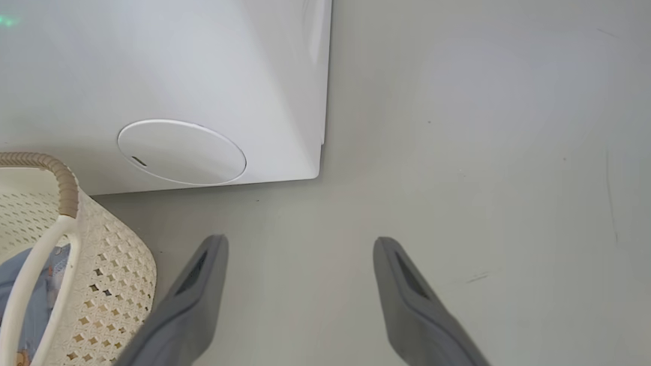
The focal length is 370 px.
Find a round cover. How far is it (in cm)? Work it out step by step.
Pixel: (181, 152)
Opposite edges: (117, 140), (245, 165)
Size in pixels = √((245 - 117)² + (165 - 140)²) = 130 px
Real size ≈ 11.0 cm
Distance = focal length · real size / size in pixels = 370 · 11.0 / 130 = 31.3 cm
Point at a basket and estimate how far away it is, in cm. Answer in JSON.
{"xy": [109, 268], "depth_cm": 28.4}
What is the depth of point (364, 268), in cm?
31.6
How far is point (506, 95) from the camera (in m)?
0.346
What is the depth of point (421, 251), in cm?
30.7
